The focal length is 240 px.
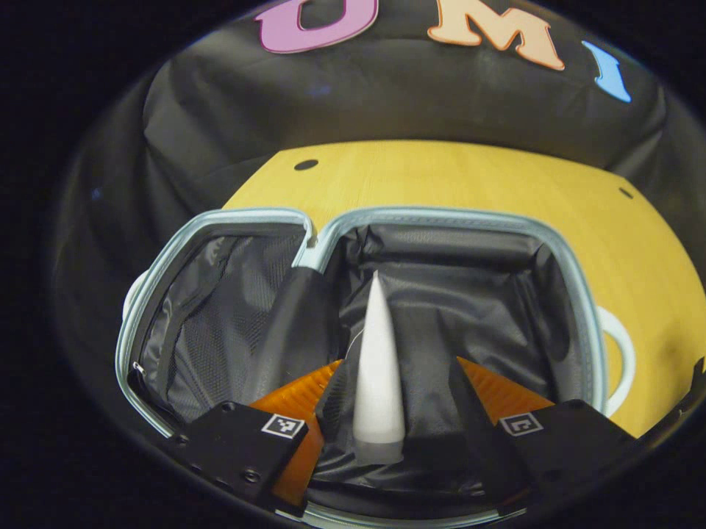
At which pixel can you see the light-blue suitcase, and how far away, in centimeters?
(442, 215), 19.2 centimeters

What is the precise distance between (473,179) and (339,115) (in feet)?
1.173

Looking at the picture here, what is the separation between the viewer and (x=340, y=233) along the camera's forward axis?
212 millimetres

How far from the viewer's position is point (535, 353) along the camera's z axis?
0.141 meters

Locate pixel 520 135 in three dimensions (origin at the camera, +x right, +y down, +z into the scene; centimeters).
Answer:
(38.6, -37.2, 38.4)

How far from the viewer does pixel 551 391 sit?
10.9cm

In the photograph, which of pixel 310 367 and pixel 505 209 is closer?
pixel 310 367

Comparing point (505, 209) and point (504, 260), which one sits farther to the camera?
point (505, 209)

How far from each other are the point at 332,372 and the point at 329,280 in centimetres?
8.9

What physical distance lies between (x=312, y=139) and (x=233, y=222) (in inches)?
15.79

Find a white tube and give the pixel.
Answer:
[376,367]

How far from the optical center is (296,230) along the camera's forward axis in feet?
0.798

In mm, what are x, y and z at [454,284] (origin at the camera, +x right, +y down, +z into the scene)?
(97, 22, 209)

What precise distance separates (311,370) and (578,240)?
1.284ft

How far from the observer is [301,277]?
0.586 feet

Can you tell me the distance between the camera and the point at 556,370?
111 millimetres

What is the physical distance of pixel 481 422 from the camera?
6.0 cm

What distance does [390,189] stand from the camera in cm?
36.4

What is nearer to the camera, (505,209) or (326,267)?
(326,267)
